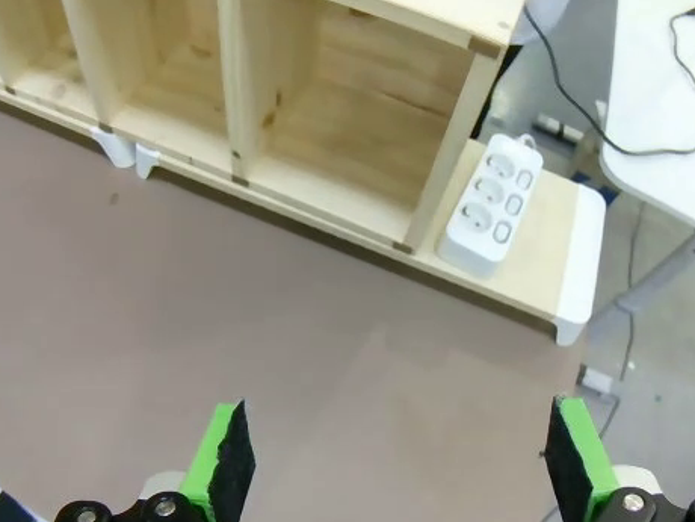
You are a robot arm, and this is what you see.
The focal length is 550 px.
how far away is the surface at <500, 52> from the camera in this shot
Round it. It's 33 cm away.
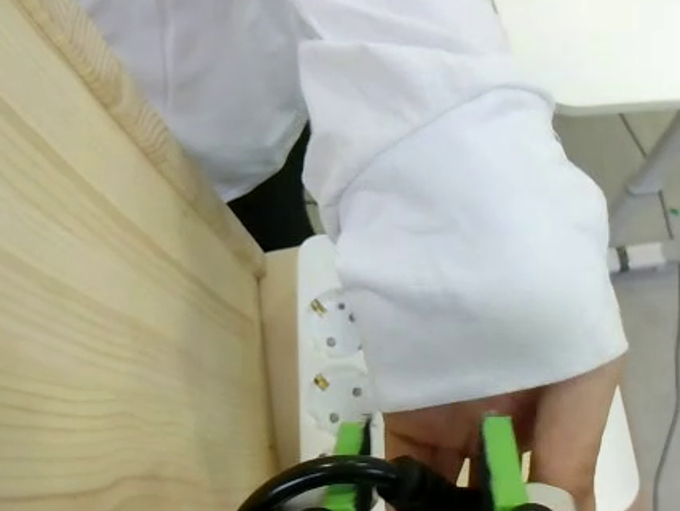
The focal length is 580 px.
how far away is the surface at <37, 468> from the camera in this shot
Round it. It's 11 cm away.
